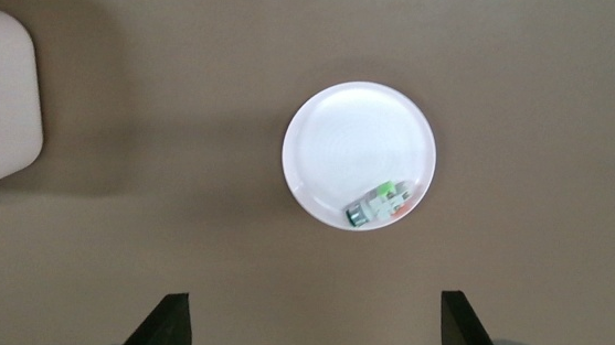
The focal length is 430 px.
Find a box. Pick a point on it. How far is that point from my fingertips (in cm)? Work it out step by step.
Where the fingertips would meet: at (315, 300), depth ≈ 16.4 cm
Box: at (10, 99), depth ≈ 46.9 cm
Ahead = object depth - fingertip depth = 46.9 - 16.4 = 30.5 cm
Right of the fingertips ≈ -35.9 cm
Down from the fingertips ≈ -11.0 cm
Straight-line distance = √(ahead² + right² + down²) = √(30.5² + (-35.9)² + (-11.0)²) = 48.4 cm
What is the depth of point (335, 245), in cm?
56.1
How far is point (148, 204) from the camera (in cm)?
56.0
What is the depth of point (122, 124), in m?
0.538
